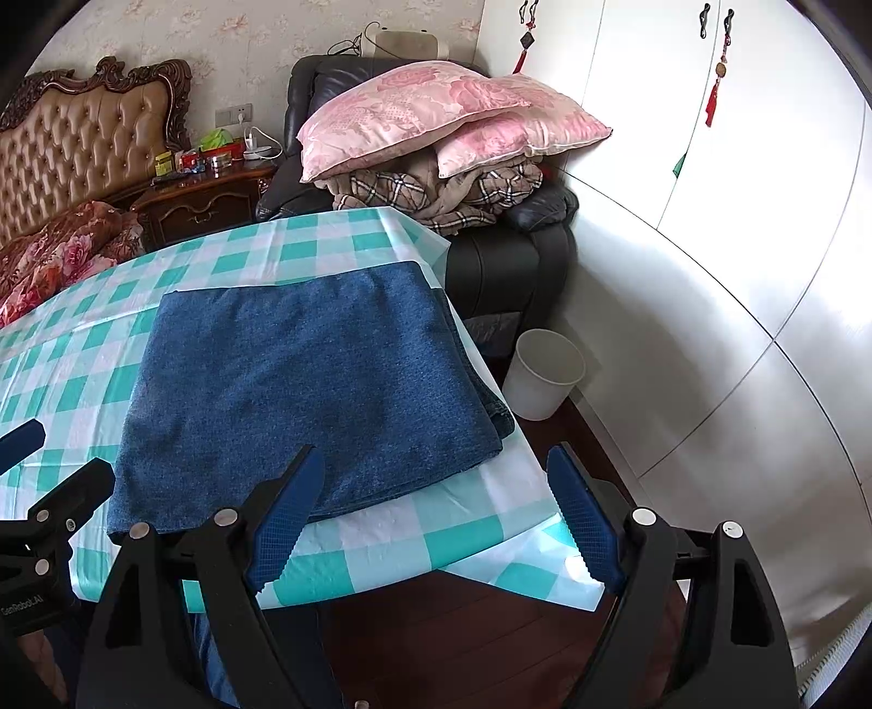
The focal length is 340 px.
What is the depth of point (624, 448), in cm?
92.8
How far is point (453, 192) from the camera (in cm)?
79.0
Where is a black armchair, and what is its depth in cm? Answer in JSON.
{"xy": [507, 257], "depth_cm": 87.6}
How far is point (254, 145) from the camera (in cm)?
98.5
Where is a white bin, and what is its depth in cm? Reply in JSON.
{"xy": [542, 382], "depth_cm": 95.5}
